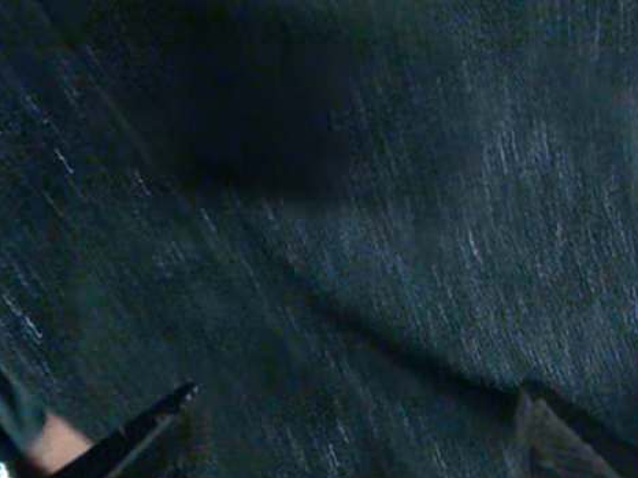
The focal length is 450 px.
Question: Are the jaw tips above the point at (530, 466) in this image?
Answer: yes

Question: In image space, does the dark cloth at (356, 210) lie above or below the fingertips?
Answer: above

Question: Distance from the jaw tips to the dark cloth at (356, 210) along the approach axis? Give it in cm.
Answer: approx. 13.3 centimetres

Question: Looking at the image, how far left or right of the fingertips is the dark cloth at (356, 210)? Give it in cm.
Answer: right: 0.2 centimetres

